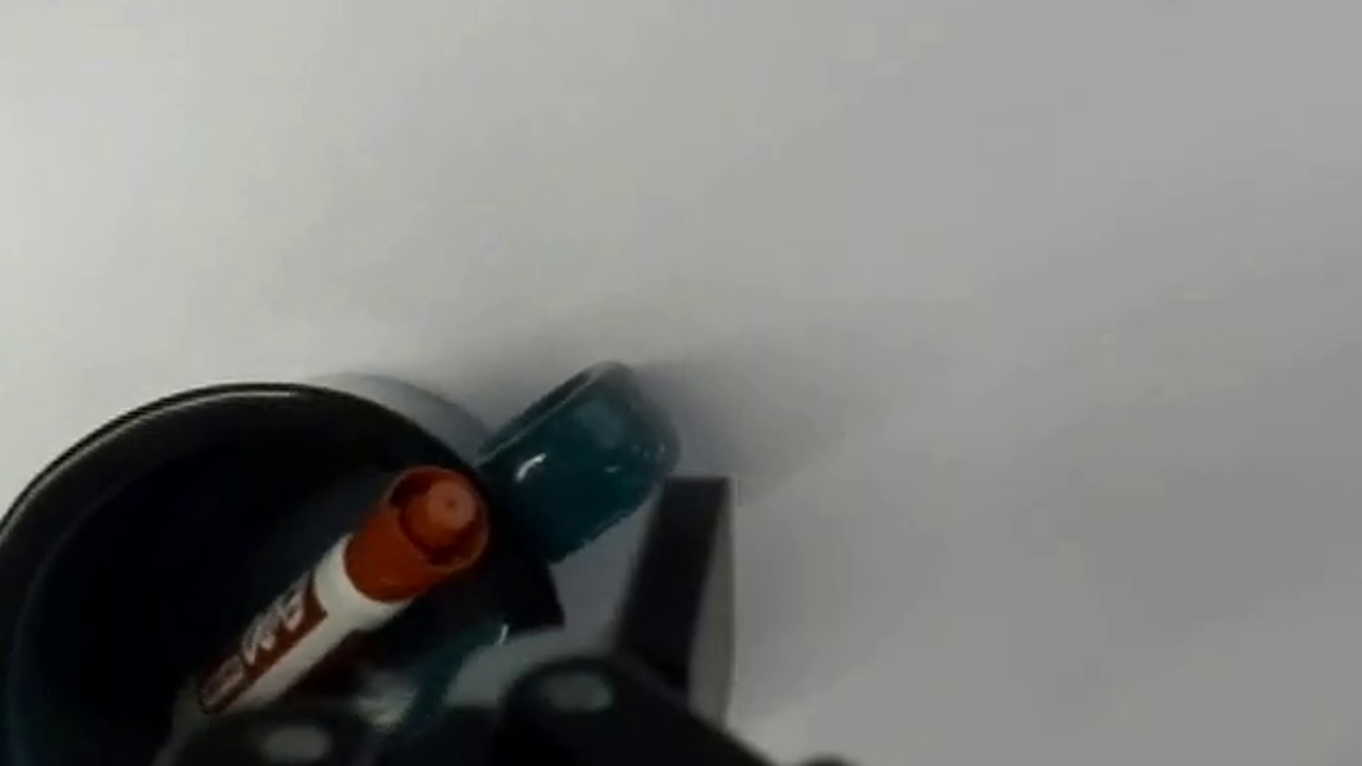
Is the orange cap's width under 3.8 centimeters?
Yes
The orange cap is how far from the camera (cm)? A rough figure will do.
26
